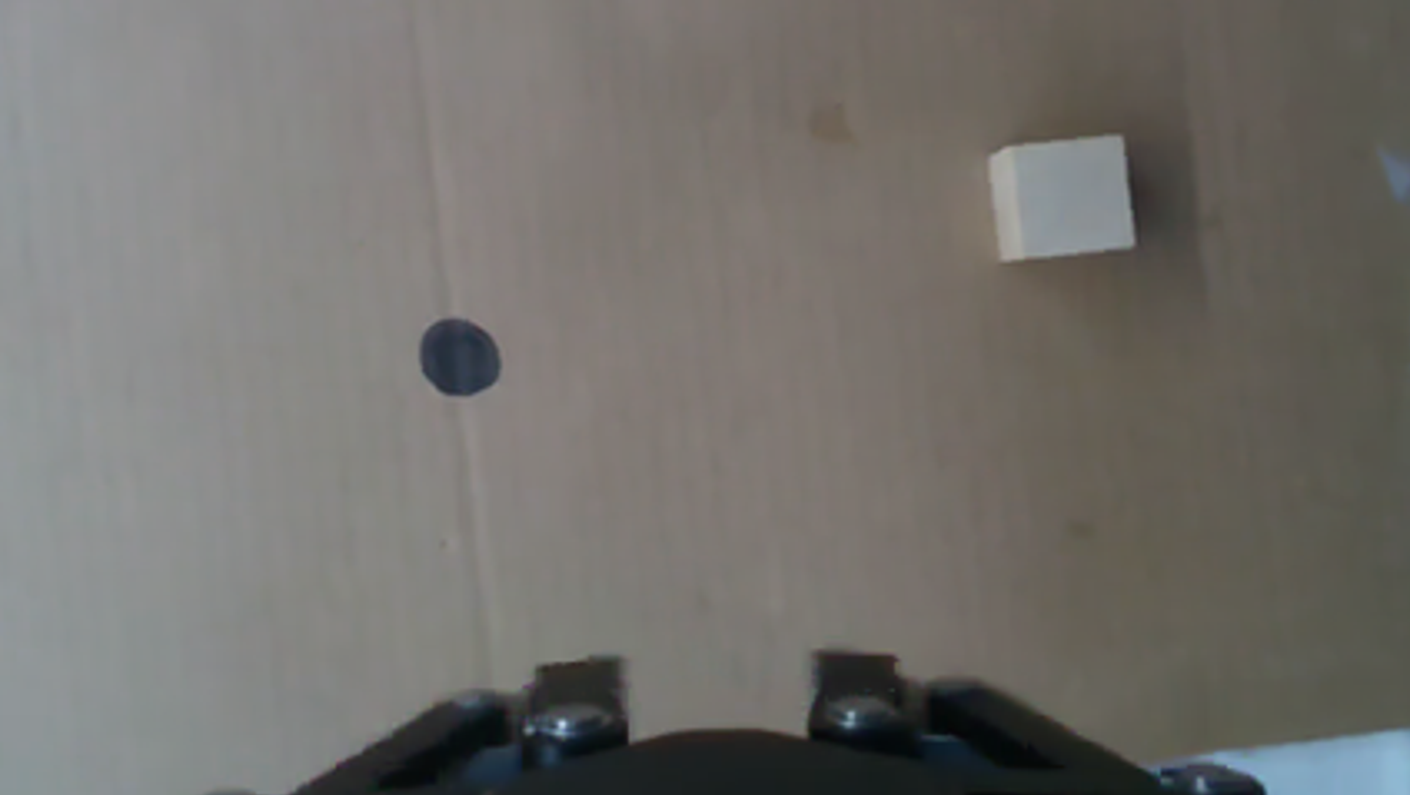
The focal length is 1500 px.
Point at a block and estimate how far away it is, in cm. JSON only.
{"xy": [1062, 204], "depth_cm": 39.8}
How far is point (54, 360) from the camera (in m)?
0.415
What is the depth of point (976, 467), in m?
0.419
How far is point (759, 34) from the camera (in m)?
0.424
